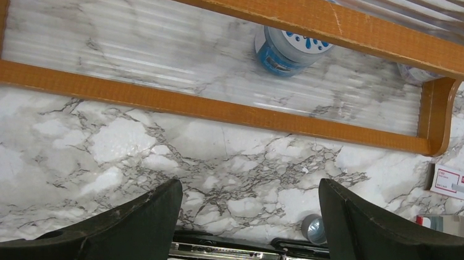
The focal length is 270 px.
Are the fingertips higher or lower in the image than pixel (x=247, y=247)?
higher
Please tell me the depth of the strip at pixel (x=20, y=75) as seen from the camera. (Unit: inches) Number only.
8.7
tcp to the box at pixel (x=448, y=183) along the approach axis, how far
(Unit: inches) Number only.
4.8
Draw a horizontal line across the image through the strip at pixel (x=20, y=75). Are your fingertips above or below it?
below
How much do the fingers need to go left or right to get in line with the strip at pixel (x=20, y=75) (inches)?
7.7 to the left
